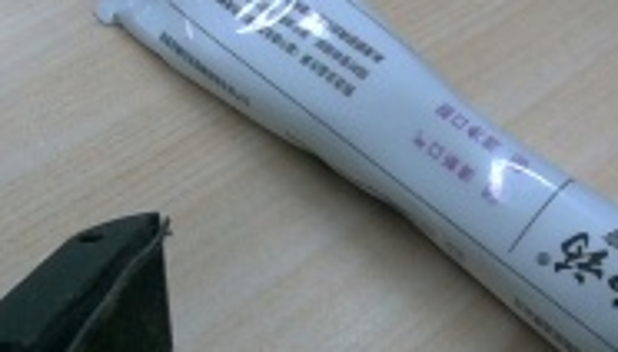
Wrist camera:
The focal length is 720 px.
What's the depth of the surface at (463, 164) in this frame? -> 127 mm.
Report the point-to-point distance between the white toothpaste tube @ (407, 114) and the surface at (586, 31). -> 71 mm.
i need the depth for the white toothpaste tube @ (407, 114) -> 135 mm.
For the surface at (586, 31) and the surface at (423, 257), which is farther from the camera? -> The surface at (586, 31).
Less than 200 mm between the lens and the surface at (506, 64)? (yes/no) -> Yes.
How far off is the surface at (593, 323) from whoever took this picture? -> 115 mm.
